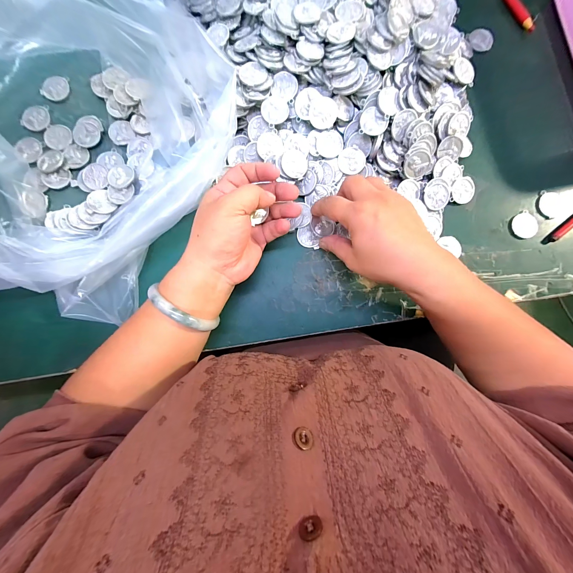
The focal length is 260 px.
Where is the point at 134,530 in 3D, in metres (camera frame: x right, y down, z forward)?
(-0.073, 0.117, 0.126)

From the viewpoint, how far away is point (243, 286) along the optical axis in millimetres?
293

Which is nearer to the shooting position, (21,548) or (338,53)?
(21,548)

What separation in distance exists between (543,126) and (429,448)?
42.2cm

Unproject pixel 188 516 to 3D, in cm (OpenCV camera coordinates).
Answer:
(-4.9, 11.4, 13.0)

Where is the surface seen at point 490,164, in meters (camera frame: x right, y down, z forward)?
(0.246, -0.147, 0.315)

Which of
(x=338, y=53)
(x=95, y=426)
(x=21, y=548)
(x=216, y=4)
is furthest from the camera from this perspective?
(x=216, y=4)

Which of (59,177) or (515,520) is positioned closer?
(515,520)

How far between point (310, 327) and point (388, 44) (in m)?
0.305

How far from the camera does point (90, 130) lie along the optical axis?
0.298 metres

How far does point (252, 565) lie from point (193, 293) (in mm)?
168

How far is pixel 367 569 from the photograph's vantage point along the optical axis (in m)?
0.122

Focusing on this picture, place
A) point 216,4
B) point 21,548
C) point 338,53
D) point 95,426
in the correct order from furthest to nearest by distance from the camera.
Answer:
point 216,4
point 338,53
point 95,426
point 21,548

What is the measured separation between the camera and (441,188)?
29.4 cm

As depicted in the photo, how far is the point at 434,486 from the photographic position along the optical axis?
0.143 metres

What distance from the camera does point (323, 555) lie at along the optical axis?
12.4 centimetres

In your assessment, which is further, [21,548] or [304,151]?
[304,151]

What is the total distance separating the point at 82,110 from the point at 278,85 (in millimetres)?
231

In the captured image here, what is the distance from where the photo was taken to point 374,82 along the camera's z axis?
273 millimetres

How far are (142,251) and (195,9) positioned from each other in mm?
299

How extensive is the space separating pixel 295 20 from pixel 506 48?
273 millimetres

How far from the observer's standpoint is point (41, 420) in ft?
0.638

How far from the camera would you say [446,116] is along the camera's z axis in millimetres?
282
